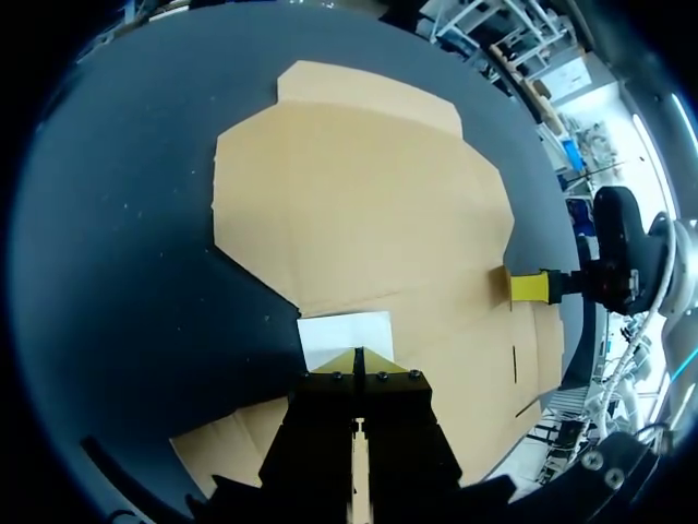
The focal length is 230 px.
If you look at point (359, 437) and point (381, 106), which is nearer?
point (359, 437)

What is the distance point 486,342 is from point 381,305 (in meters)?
0.11

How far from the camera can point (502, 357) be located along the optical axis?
179 mm

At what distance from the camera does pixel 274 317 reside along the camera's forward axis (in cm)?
10.6

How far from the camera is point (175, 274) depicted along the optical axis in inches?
3.40

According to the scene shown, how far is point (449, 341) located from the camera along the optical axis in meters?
0.15

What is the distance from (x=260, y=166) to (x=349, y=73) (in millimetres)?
137

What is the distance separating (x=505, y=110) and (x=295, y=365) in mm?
572

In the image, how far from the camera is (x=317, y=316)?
115 millimetres

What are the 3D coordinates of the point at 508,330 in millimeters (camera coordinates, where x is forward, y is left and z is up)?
(188, -149, -60)

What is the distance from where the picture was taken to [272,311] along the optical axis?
0.11 metres

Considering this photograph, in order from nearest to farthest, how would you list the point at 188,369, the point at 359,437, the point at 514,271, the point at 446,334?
the point at 188,369, the point at 359,437, the point at 446,334, the point at 514,271

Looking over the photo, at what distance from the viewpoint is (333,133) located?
0.445 ft

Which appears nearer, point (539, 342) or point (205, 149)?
point (205, 149)

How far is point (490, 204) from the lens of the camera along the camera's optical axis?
201 millimetres

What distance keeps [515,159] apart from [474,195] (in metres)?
0.19

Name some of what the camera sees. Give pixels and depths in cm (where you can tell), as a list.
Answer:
- dark table (131, 273)
- small white rectangle (344, 326): 12.0 cm

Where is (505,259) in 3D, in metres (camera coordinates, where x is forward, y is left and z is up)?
(0.200, -0.149, 0.011)
